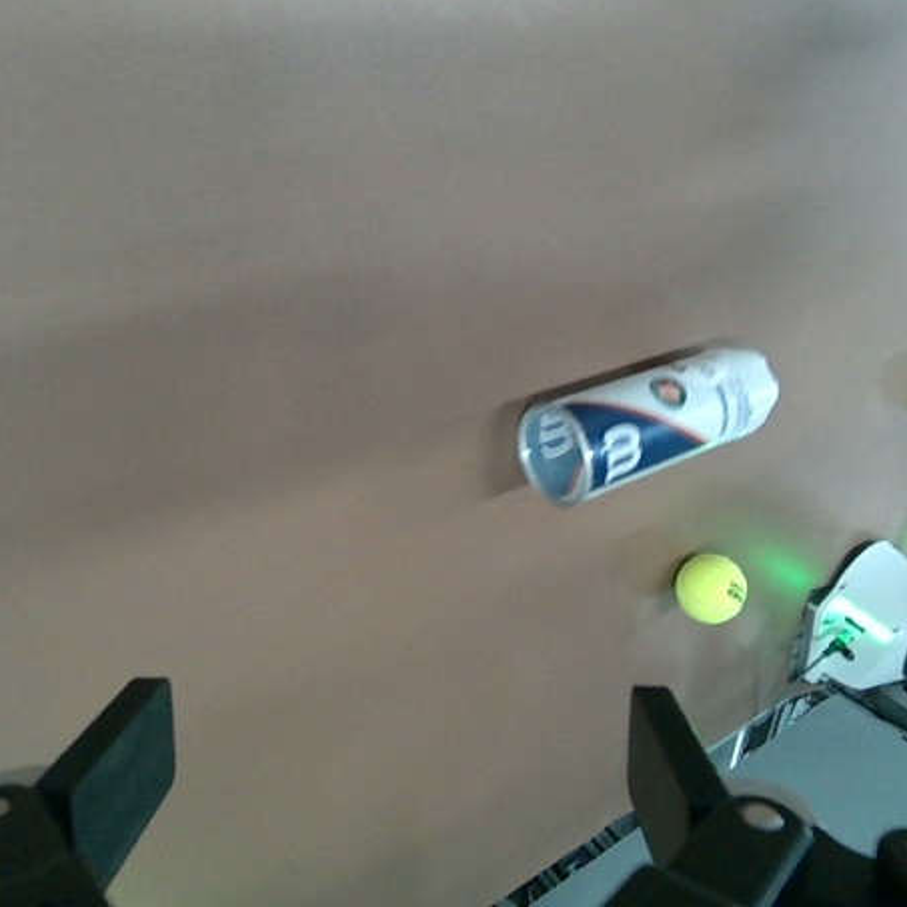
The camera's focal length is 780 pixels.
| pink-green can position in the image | Not in this picture. |
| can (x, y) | (645, 429) |
